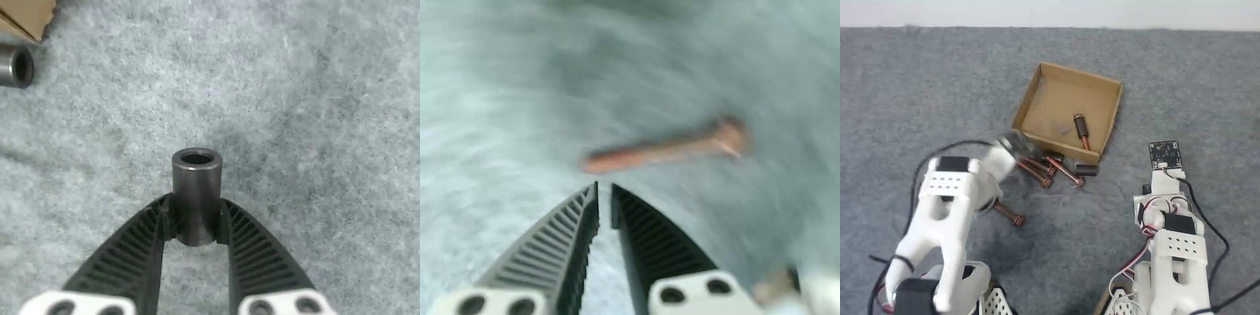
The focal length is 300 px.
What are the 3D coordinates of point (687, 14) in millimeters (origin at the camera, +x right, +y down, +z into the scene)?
(24, -61, 124)

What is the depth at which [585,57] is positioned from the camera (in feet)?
0.436

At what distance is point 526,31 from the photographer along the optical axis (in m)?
0.130

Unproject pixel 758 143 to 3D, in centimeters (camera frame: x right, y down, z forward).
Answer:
(6.2, -0.8, 14.3)

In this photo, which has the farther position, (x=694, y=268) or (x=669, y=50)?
(x=669, y=50)

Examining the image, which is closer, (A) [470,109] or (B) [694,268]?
(B) [694,268]

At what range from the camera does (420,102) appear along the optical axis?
0.146m

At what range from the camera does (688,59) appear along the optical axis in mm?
130

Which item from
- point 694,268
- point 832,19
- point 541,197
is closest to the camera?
point 694,268

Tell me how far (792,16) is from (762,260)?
0.127 metres

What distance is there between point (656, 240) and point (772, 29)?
9.9 centimetres

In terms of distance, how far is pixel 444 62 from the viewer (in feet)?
0.452

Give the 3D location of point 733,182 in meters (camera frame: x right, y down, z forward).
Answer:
(0.054, 0.011, 0.152)

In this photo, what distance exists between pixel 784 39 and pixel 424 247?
0.735 feet

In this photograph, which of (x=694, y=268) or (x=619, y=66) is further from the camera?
(x=619, y=66)

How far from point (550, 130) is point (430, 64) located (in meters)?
0.062

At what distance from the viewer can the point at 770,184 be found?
152mm

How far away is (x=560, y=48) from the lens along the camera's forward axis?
0.132 m

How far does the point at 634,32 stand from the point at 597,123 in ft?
0.145

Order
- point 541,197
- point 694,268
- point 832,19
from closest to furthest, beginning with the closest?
point 694,268 < point 832,19 < point 541,197

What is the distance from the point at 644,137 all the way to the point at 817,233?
0.109 metres

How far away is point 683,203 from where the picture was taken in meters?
0.159

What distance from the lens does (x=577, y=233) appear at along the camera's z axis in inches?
3.94
